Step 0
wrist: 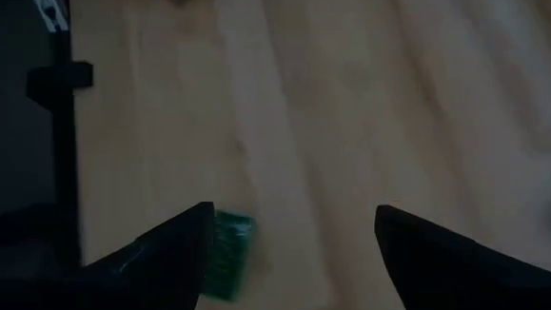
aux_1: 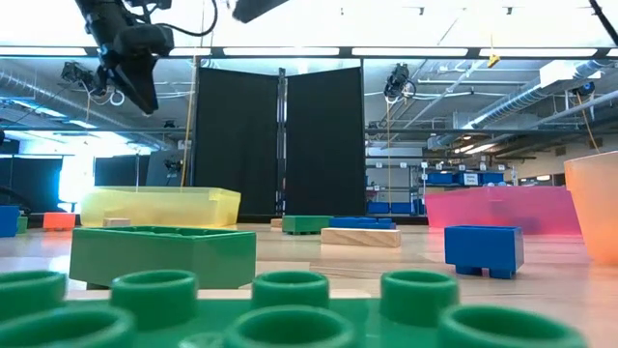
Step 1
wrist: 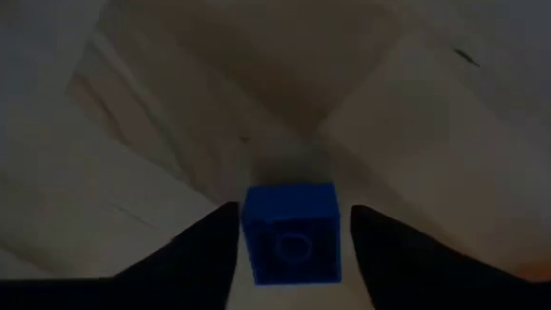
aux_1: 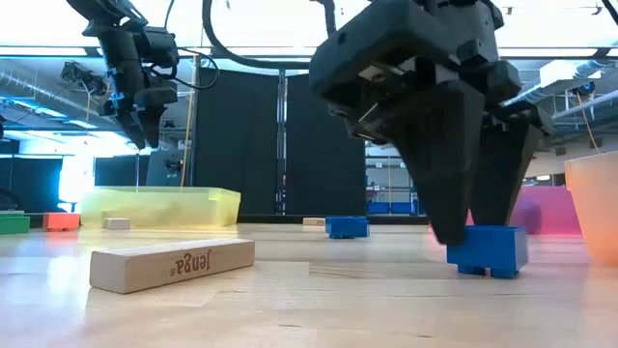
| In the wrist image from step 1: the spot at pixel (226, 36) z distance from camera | 0.097 m |
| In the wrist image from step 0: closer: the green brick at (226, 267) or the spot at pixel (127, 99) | the green brick at (226, 267) |
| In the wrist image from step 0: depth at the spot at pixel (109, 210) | 0.260 m |
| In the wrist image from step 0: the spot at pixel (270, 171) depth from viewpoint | 0.271 m |
